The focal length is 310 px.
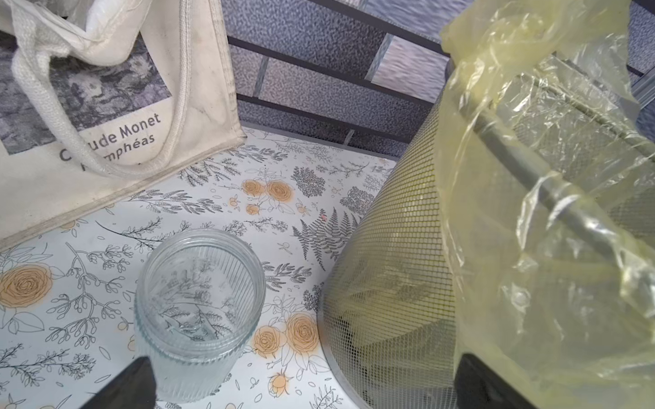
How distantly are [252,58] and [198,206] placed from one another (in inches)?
9.67

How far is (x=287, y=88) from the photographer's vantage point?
0.524m

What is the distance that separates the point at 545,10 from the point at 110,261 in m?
0.380

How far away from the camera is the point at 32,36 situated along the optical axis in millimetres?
155

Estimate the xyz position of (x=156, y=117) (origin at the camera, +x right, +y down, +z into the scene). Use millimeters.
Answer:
(-193, -92, 325)

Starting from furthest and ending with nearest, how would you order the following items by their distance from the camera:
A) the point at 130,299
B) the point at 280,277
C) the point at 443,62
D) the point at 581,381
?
the point at 443,62 → the point at 280,277 → the point at 130,299 → the point at 581,381

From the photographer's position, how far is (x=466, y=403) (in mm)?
95

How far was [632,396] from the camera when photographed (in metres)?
0.145

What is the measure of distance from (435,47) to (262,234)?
422mm

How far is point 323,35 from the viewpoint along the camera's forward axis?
1.560ft

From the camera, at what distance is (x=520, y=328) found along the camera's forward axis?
0.486 feet

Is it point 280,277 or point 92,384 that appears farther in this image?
point 280,277

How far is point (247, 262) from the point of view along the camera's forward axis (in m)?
0.214

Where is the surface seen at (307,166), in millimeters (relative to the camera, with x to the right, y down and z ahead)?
(-35, -62, 516)

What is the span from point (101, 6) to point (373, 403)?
404 millimetres

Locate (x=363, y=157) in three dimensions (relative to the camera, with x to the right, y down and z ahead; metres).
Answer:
(0.068, -0.088, 0.604)

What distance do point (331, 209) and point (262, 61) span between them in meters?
0.249

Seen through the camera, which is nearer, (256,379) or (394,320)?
(394,320)

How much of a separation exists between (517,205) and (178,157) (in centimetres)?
35.6

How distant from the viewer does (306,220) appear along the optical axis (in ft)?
1.437

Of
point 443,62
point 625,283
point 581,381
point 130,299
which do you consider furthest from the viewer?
point 443,62

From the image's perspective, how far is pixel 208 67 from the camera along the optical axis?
0.374 meters

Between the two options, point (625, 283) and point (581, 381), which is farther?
point (581, 381)
